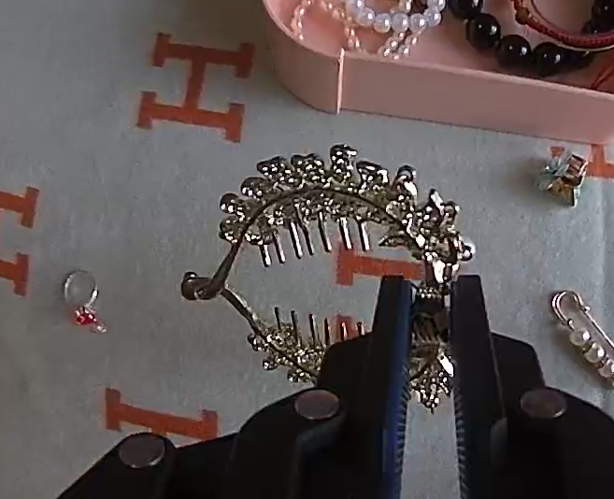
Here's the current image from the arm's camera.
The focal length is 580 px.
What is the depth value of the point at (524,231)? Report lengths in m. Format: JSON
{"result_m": 0.220}

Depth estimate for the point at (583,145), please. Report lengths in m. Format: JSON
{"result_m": 0.224}

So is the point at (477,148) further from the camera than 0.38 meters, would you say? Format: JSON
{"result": false}

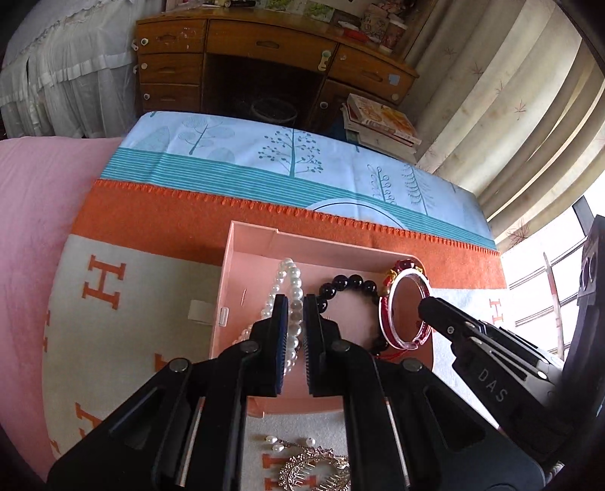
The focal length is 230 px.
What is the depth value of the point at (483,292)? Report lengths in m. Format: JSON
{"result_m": 0.272}

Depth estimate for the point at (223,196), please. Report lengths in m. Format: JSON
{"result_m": 0.233}

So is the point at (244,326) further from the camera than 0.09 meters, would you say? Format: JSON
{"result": true}

